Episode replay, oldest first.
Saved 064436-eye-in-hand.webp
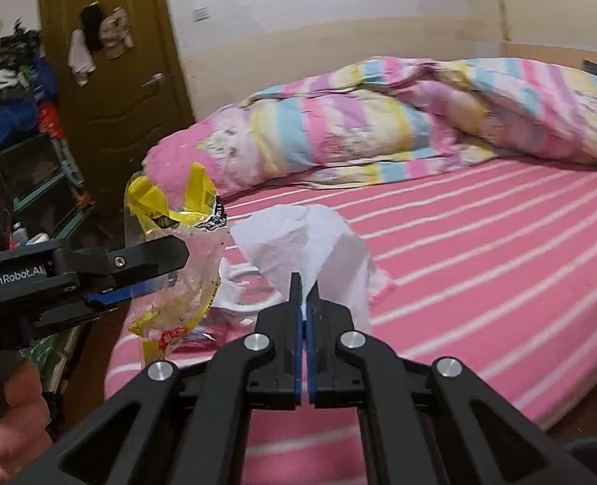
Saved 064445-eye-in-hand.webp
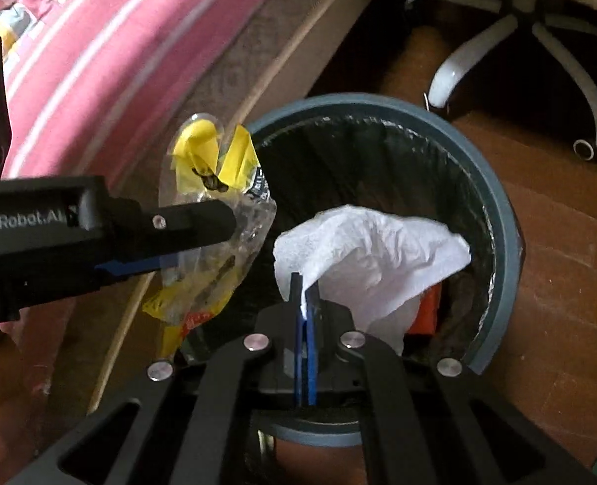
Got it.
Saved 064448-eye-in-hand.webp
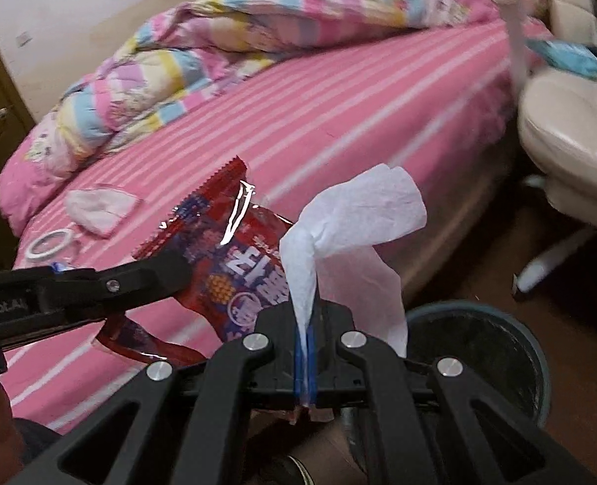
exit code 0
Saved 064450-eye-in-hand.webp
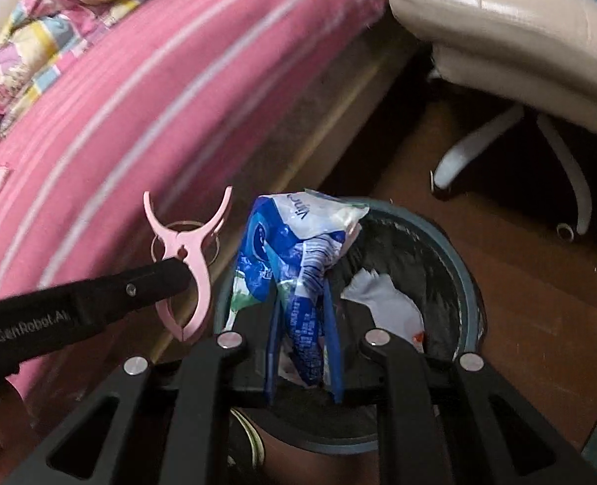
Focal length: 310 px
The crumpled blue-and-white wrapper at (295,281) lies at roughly 10.8 centimeters from the camera.
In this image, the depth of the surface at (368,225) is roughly 35.8 centimeters.
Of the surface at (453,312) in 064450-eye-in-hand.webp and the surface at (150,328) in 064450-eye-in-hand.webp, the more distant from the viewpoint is the surface at (150,328) in 064450-eye-in-hand.webp.
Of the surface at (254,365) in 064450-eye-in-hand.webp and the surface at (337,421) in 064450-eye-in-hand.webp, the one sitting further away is the surface at (337,421) in 064450-eye-in-hand.webp.
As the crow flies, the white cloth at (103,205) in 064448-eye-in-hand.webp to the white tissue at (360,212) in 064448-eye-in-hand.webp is 47.4 centimeters.
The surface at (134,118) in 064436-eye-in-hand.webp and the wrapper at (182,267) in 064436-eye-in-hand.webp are 183.5 centimeters apart.
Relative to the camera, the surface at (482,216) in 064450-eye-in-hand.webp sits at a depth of 58.0 centimeters.
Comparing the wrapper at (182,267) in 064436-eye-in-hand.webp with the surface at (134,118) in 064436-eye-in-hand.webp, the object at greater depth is the surface at (134,118) in 064436-eye-in-hand.webp.
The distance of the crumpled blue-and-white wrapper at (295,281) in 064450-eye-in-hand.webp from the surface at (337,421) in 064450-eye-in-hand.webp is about 27.3 centimeters.
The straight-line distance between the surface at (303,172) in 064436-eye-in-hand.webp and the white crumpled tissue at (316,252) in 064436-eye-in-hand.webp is 67.4 centimeters.
